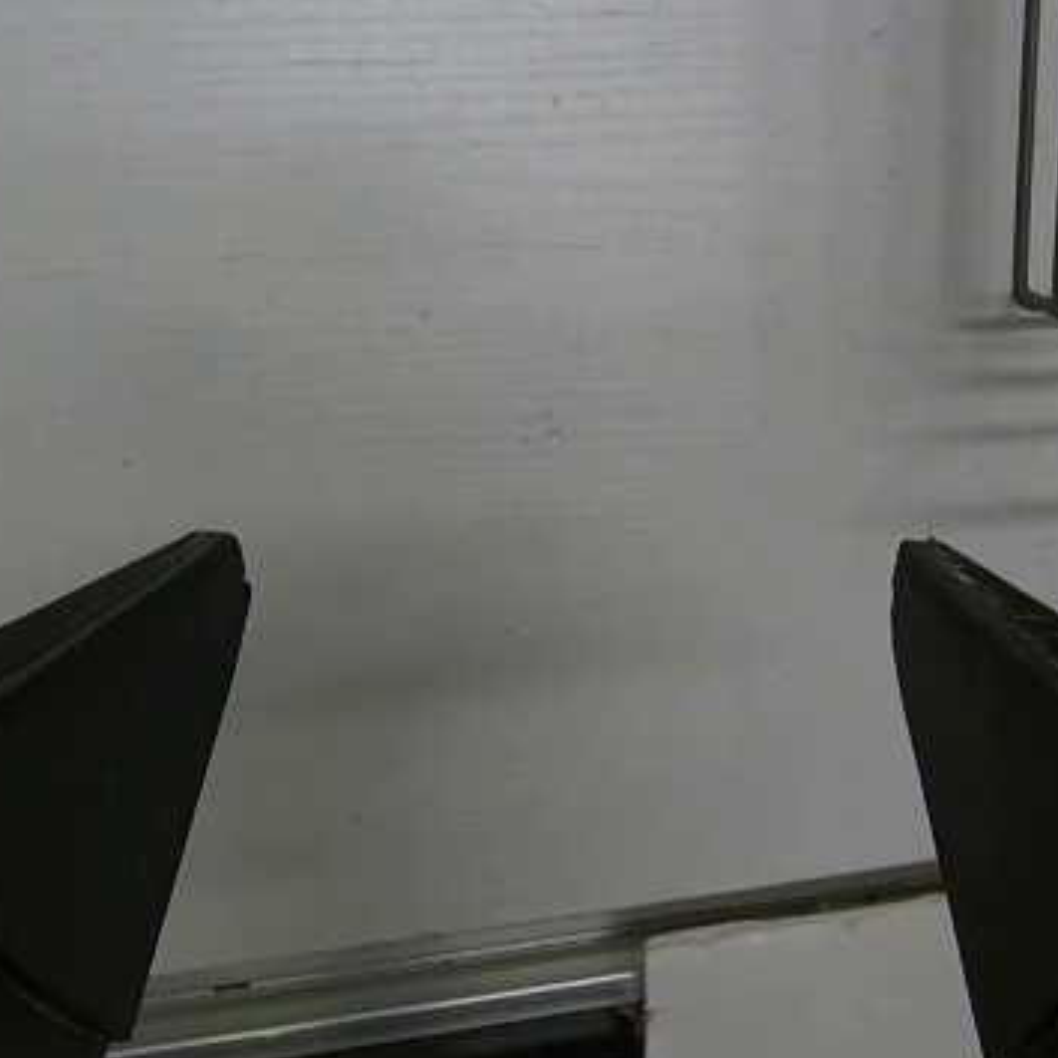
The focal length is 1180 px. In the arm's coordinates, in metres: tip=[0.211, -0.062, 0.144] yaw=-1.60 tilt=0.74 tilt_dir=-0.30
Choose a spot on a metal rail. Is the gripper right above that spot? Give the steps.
Metal rail: pixel (387, 978)
Where the gripper would land: (444, 408)
Gap right in the image ≈ -0.018 m
Gap up in the image ≈ -0.153 m
Image right, in the arm's axes = (cos(yaw), sin(yaw)) = (cos(-1.60), sin(-1.60)) = (-0.029, -1.000)
Image up, in the arm's axes = (-sin(yaw), cos(yaw)) = (1.000, -0.029)
Move = gap right × image right + gap up × image up = -0.018 × (-0.029, -1.000) + (-0.153) × (1.000, -0.029) = (-0.152, 0.022) m
New position = tip + move = (0.211, -0.062) + (-0.152, 0.022) = (0.059, -0.040) m
Length of the move = √((-0.152)² + 0.022²) = 0.154 m
Lined up (within 0.02 m)? 0.154 ≥ 0.02, so no
